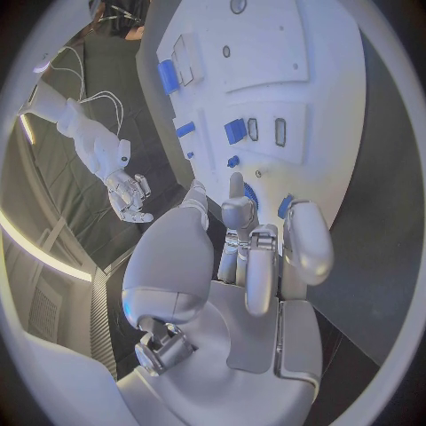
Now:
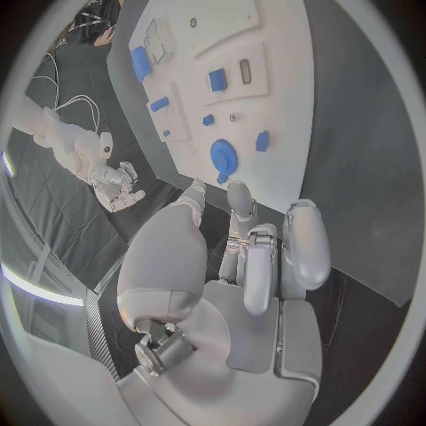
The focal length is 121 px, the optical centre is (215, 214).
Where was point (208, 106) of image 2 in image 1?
[235, 148]
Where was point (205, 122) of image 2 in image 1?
[230, 164]
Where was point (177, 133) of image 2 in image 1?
[201, 159]
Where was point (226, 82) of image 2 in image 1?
[257, 135]
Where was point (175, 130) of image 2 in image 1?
[199, 155]
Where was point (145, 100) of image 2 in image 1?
[172, 115]
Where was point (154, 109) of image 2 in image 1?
[180, 134]
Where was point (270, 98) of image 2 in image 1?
[302, 169]
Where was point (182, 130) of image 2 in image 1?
[206, 160]
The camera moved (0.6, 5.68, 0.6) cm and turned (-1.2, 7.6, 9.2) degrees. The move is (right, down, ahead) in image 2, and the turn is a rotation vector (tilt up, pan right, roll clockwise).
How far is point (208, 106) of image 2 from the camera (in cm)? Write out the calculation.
Match in image 1: (235, 148)
Lens distortion: too large to triangulate
Depth: about 17.6 cm
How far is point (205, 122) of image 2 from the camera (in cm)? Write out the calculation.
Match in image 1: (230, 164)
Lens distortion: too large to triangulate
Depth: about 18.3 cm
